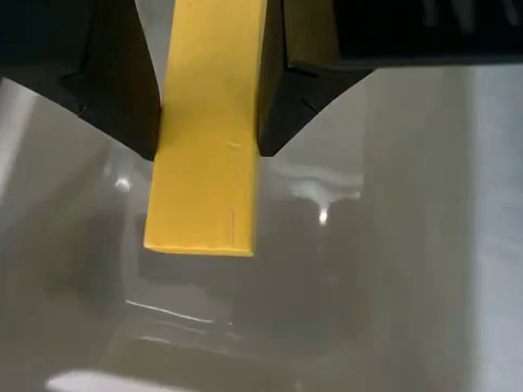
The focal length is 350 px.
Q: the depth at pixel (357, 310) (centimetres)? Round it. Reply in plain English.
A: Relative to the camera, pixel (357, 310) sits at a depth of 15 centimetres.
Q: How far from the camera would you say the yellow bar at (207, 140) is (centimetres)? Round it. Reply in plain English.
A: In this image, the depth of the yellow bar at (207, 140) is roughly 10 centimetres.
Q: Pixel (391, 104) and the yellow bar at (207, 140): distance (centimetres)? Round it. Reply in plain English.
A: The Euclidean distance from pixel (391, 104) to the yellow bar at (207, 140) measures 12 centimetres.
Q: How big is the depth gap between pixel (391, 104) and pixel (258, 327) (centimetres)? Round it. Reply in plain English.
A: Seen from the camera, pixel (391, 104) lies further off than pixel (258, 327) by about 3 centimetres.
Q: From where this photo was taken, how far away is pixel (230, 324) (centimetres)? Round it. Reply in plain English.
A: Looking through the camera, pixel (230, 324) is about 15 centimetres away.
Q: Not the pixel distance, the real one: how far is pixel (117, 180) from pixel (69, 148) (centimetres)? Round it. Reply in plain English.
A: Between pixel (117, 180) and pixel (69, 148), the distance is 3 centimetres.
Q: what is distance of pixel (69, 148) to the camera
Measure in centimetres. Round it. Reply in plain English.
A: The range from the camera to pixel (69, 148) is 17 centimetres.
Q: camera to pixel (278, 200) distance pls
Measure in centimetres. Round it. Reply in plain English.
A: Relative to the camera, pixel (278, 200) sits at a depth of 17 centimetres.
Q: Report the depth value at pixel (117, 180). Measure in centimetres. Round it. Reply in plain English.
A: Pixel (117, 180) appears at a camera distance of 17 centimetres.
